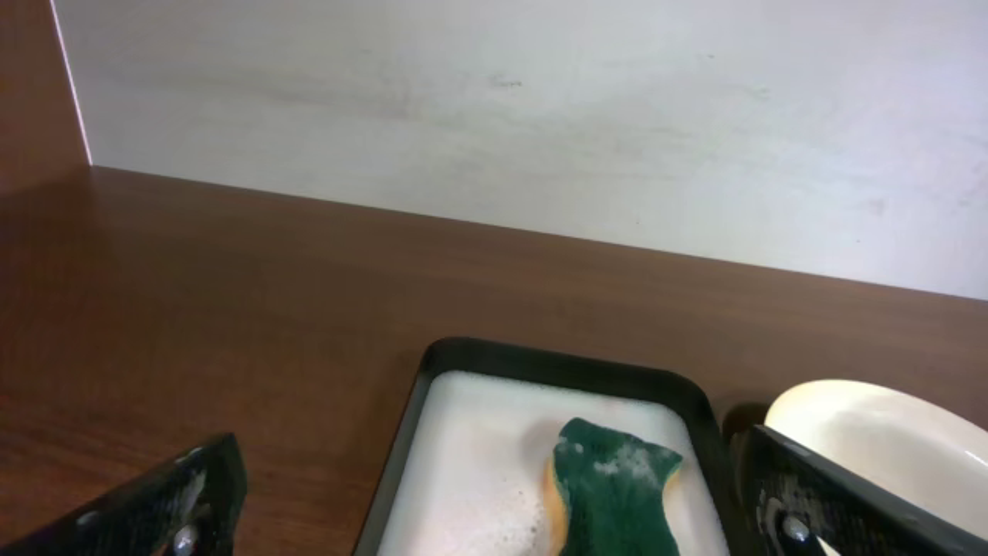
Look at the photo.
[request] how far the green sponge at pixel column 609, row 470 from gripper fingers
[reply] About 7.6 inches.
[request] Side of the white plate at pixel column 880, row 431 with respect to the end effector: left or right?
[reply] Right.
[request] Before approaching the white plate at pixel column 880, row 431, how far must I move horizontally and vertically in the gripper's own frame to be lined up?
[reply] Right 10.4 inches, down 6.8 inches.
